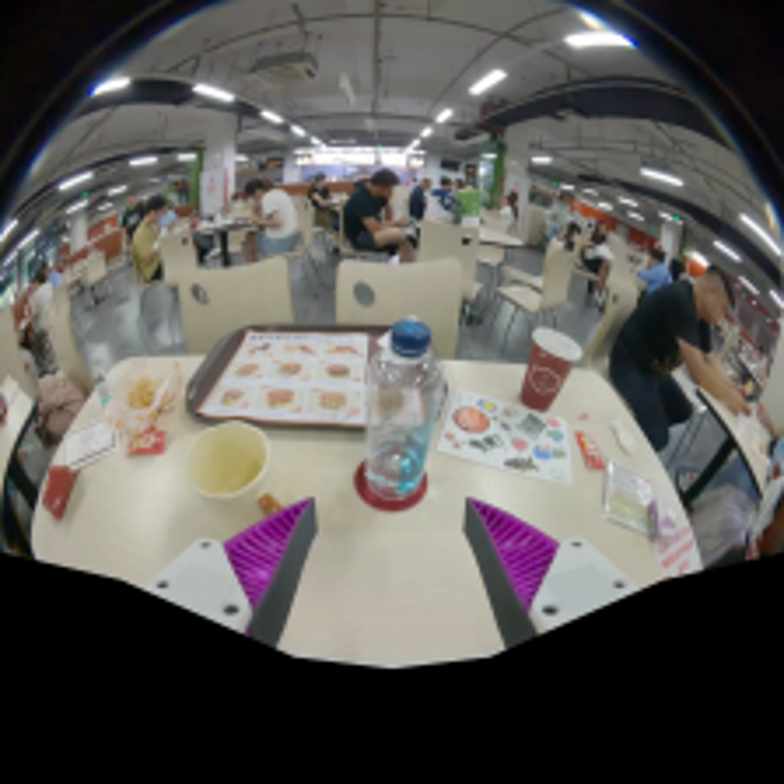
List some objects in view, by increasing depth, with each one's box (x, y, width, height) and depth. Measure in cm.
clear plastic water bottle: [364, 318, 80, 182]; 23.4 cm
clear plastic packet: [606, 462, 48, 77]; 34.6 cm
red sauce packet: [126, 427, 38, 28]; 35.2 cm
red round coaster: [354, 462, 73, 49]; 35.4 cm
red paper cup: [522, 329, 59, 84]; 41.4 cm
red sauce packet: [574, 430, 32, 39]; 42.3 cm
brown serving tray: [186, 326, 206, 104]; 47.9 cm
white paper menu: [200, 329, 168, 98]; 49.7 cm
beige chair: [178, 256, 116, 98]; 70.6 cm
beige chair: [336, 259, 126, 101]; 77.1 cm
beige chair: [584, 284, 53, 94]; 108.5 cm
beige chair: [416, 220, 67, 84]; 156.6 cm
beige chair: [161, 231, 39, 53]; 157.5 cm
beige chair: [497, 248, 77, 106]; 160.6 cm

